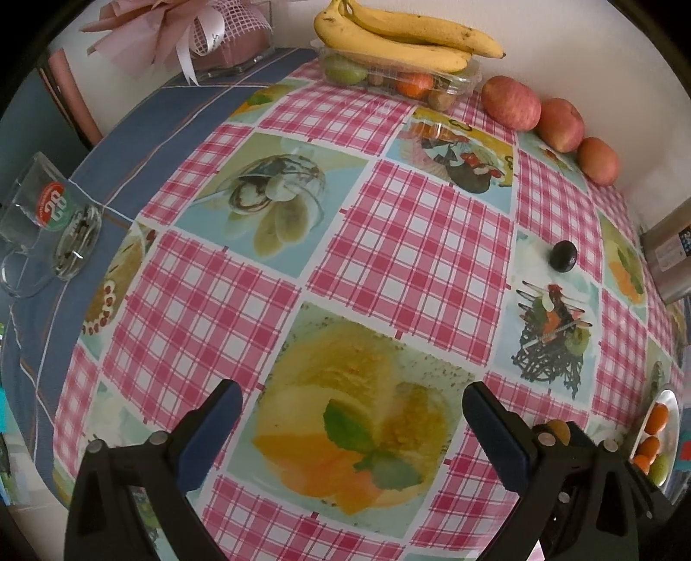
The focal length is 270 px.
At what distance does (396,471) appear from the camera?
127 mm

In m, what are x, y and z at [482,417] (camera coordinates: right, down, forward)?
(0.052, 0.044, 0.088)

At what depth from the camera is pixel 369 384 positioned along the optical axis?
14.2 centimetres

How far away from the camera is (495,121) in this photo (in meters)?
0.233

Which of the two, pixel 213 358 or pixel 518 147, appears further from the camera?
pixel 518 147

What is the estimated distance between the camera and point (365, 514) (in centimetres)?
11.8

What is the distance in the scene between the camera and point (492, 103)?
0.211 metres

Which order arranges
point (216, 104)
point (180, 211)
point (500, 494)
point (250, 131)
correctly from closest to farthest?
1. point (500, 494)
2. point (180, 211)
3. point (250, 131)
4. point (216, 104)

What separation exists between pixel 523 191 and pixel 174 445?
29.4 cm

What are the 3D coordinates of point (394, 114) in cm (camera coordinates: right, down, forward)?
(4.4, -18.9, 21.2)

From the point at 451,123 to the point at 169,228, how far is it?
0.936ft

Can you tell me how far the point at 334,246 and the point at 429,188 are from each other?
90 mm

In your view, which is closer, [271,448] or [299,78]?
[271,448]

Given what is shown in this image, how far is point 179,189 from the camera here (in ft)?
0.578

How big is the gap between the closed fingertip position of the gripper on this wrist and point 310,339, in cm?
3.2

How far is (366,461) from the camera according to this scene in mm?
129

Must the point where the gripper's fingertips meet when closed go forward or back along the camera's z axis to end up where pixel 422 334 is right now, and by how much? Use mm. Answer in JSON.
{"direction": "forward", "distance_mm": 22}

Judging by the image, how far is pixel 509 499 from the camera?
4.71 inches

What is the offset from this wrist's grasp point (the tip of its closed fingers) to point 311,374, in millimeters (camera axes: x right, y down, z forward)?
(-21, 5, 12)

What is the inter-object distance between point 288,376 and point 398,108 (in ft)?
0.881

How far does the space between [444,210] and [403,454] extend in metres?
0.167

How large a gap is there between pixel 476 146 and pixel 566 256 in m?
0.135

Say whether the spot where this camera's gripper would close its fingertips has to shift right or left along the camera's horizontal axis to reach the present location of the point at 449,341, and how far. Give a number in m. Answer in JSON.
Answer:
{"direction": "right", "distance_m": 0.061}

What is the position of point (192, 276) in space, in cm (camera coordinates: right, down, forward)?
(-10.5, -1.8, 15.4)

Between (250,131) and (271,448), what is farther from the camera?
(250,131)

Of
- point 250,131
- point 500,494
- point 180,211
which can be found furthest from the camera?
point 250,131

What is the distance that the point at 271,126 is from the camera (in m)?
0.199
